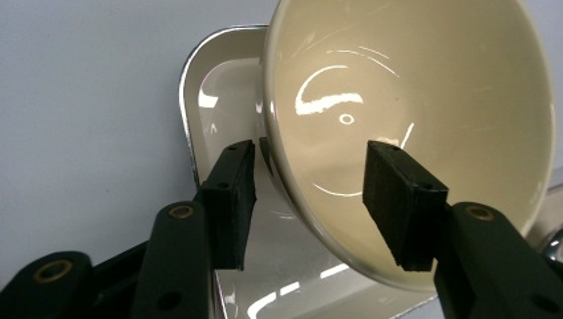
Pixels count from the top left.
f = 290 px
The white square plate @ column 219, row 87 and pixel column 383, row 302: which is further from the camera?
pixel column 383, row 302
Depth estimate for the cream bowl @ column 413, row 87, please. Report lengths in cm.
approx. 14.9cm
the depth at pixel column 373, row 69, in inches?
approx. 5.8in
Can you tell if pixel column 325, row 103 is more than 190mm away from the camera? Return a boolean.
false
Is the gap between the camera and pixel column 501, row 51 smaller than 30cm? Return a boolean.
true
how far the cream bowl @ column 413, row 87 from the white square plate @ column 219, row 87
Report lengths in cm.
approx. 9.9cm
